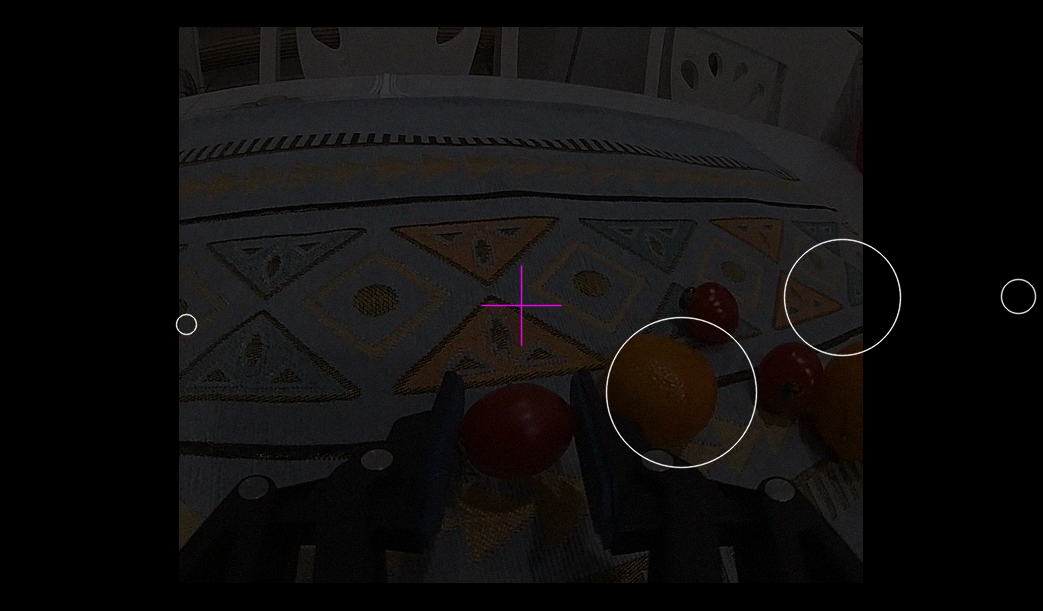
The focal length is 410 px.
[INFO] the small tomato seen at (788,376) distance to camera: 6.1 inches
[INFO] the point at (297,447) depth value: 4.8 inches
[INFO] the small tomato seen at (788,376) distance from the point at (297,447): 7.8 inches
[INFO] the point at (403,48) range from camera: 18.4 inches
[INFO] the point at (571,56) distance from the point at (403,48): 25.6 inches
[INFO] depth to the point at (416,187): 8.6 inches
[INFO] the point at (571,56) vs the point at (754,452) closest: the point at (754,452)
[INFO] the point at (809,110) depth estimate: 25.0 inches
